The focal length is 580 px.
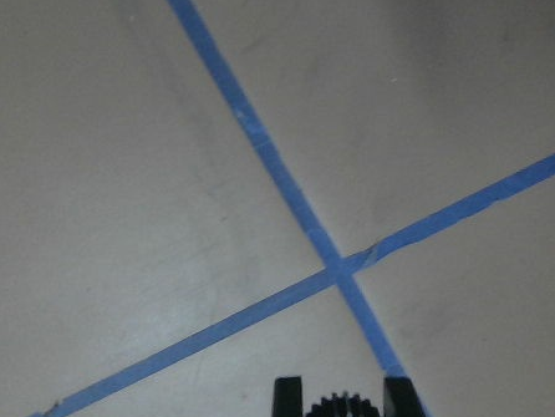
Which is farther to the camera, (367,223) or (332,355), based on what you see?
(332,355)

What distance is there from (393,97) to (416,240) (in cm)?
7.4

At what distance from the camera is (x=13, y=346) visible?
32.6cm

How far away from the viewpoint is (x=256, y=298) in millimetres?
309

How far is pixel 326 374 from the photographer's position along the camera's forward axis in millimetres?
318

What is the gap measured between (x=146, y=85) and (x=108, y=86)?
1.8 cm

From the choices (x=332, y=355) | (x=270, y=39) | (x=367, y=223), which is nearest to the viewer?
(x=270, y=39)

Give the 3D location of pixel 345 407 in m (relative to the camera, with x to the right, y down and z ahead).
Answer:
(0.017, 0.049, 0.142)

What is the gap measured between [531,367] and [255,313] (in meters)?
0.15

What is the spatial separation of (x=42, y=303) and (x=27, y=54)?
0.427 feet

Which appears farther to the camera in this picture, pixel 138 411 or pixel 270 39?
pixel 138 411

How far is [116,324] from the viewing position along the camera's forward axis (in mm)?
318

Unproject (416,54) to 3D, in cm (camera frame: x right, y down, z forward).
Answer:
(6.6, -7.3, 27.2)

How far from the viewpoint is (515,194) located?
0.29 m

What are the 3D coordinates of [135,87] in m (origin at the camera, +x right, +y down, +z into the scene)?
(-0.069, -0.059, 0.285)

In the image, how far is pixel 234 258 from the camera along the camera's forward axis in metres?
0.30

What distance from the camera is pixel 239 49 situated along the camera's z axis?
276 mm

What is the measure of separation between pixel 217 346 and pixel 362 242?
3.88 inches

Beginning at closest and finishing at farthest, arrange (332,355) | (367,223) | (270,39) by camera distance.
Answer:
(270,39)
(367,223)
(332,355)

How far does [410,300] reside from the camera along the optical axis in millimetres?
304

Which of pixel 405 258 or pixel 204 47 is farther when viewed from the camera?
pixel 405 258

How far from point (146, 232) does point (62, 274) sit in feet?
0.17

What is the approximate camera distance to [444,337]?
308 millimetres
